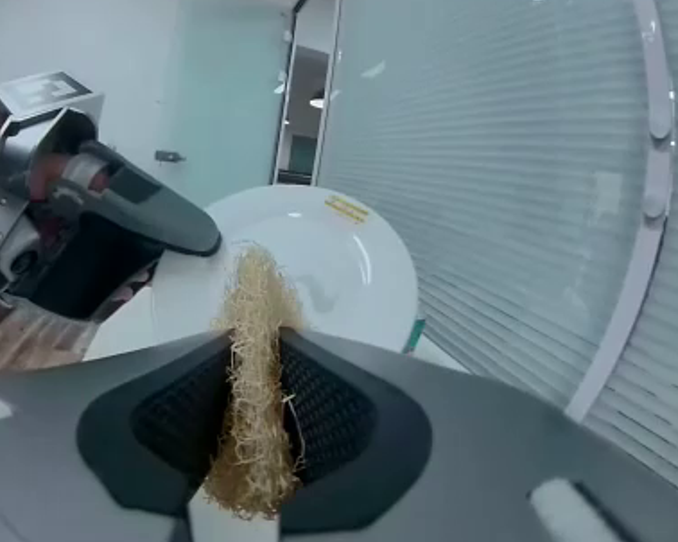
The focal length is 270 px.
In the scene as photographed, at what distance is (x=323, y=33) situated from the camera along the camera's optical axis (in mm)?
1651

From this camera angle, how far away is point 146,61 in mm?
1173

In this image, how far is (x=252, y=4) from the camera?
1335 millimetres

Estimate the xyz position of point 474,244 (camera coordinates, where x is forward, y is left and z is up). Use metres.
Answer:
(0.555, -0.276, 0.042)

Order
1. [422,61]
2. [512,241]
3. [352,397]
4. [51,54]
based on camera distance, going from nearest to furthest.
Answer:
1. [352,397]
2. [512,241]
3. [422,61]
4. [51,54]

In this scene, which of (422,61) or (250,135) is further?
(250,135)

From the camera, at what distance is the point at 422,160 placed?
0.653 meters

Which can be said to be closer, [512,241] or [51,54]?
[512,241]

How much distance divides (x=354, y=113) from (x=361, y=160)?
197 millimetres

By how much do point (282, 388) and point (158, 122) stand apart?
6.743ft

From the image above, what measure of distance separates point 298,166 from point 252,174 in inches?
15.50

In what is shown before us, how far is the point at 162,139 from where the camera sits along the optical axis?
4.793ft

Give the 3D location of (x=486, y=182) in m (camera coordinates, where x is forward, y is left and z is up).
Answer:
(0.514, -0.301, 0.159)

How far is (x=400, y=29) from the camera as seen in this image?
628mm

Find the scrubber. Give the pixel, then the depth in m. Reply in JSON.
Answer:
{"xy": [255, 374], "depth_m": 0.104}

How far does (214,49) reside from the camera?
4.464 ft

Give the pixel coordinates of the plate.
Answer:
[320, 264]

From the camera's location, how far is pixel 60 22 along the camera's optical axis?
0.690 meters

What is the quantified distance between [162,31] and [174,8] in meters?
0.219
